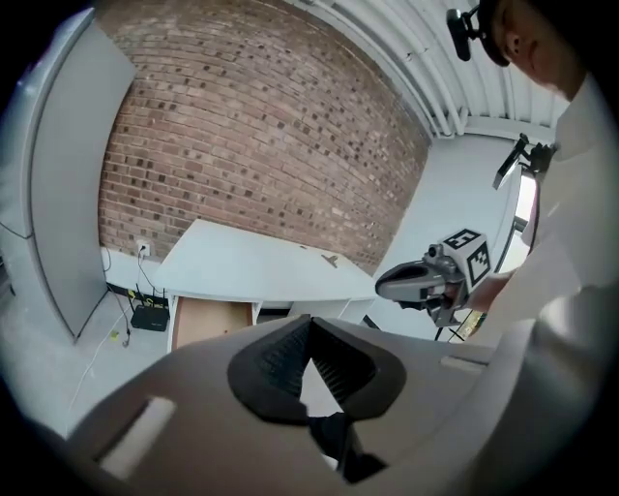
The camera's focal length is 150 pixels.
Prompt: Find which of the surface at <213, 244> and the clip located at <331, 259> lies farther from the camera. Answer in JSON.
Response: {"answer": "clip located at <331, 259>"}

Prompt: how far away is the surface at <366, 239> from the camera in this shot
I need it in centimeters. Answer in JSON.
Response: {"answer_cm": 150.6}

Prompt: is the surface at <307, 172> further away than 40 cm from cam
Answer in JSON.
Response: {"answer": true}

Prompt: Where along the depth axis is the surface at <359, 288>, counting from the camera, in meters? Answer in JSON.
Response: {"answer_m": 0.827}

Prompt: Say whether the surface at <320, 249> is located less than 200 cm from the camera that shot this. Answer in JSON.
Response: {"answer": true}

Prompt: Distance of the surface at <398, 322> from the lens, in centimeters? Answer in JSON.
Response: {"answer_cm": 144.9}

